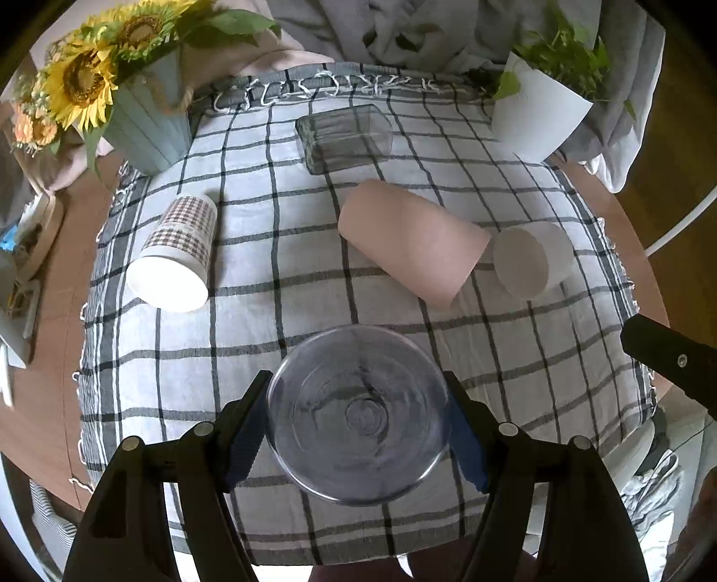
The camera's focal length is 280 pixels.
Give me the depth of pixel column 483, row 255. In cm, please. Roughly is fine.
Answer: The range from the camera to pixel column 483, row 255 is 26 cm.
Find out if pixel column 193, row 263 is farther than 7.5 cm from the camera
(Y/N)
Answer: Y.
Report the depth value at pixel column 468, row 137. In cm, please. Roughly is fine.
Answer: The depth of pixel column 468, row 137 is 33 cm.
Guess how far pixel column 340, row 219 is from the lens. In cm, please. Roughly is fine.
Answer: In this image, the depth of pixel column 340, row 219 is roughly 21 cm.
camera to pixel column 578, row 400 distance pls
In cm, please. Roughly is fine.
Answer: The estimated depth of pixel column 578, row 400 from the camera is 20 cm.
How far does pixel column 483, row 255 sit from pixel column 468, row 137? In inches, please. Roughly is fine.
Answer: The direct distance between pixel column 468, row 137 and pixel column 483, row 255 works out to 9 in.
